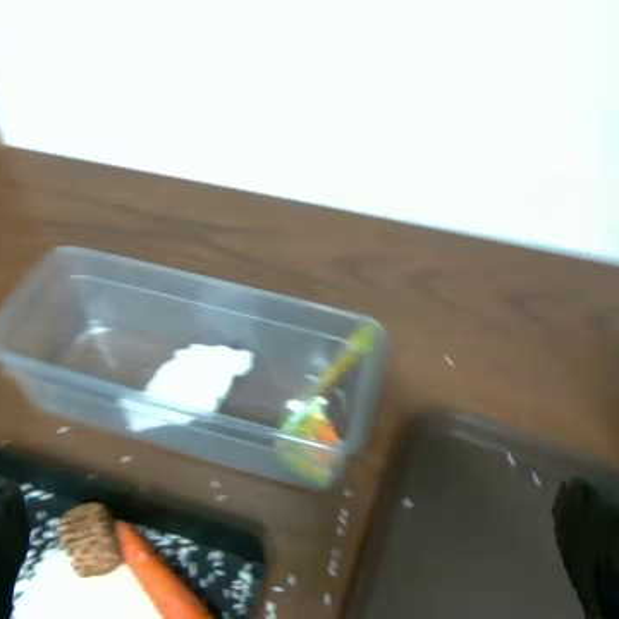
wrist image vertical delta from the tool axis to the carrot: down by 28.6 centimetres
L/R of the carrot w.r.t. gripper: left
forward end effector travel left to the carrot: 19.6 centimetres
